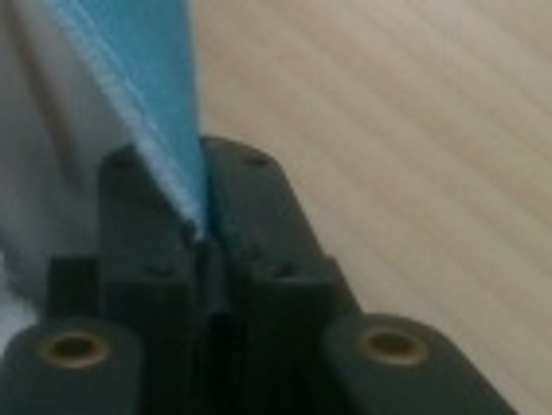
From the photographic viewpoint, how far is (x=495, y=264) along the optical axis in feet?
0.52

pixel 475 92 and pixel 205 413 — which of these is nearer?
pixel 205 413

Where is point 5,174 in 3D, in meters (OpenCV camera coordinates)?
(-0.034, -0.004, 0.104)

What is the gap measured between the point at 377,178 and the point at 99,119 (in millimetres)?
67

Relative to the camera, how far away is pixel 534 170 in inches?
6.66

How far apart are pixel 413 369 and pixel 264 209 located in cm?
2.5

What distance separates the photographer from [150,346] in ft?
0.26

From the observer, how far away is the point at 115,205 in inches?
3.49

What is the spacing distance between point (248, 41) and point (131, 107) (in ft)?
0.23

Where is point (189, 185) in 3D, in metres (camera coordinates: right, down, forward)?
(-0.009, -0.002, 0.091)

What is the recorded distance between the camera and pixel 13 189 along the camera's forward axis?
0.345ft

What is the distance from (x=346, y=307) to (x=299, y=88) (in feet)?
0.27

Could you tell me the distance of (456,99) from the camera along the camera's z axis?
0.17m

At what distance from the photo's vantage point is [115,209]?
0.289 feet

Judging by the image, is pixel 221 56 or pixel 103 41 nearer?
pixel 103 41

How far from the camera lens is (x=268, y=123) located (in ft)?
0.50

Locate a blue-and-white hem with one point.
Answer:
(135, 41)
